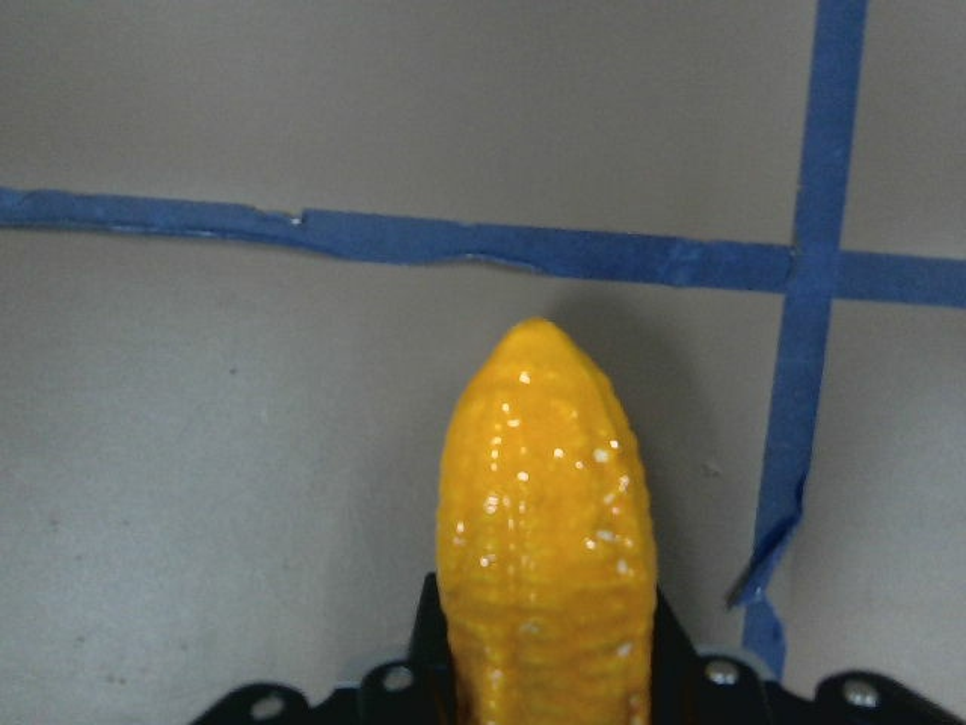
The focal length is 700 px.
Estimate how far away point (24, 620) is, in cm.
15.4
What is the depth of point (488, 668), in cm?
11.4
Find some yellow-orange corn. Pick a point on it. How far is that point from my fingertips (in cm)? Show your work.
Where the fingertips would meet: at (539, 620), depth ≈ 16.0 cm
Yellow-orange corn: at (545, 539), depth ≈ 11.4 cm
Forward = object depth - fingertip depth = 11.4 - 16.0 = -4.6 cm
Right of the fingertips ≈ -0.2 cm
Down from the fingertips ≈ -3.0 cm
Straight-line distance = √(forward² + right² + down²) = √((-4.6)² + (-0.2)² + (-3.0)²) = 5.5 cm
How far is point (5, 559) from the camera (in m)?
0.153
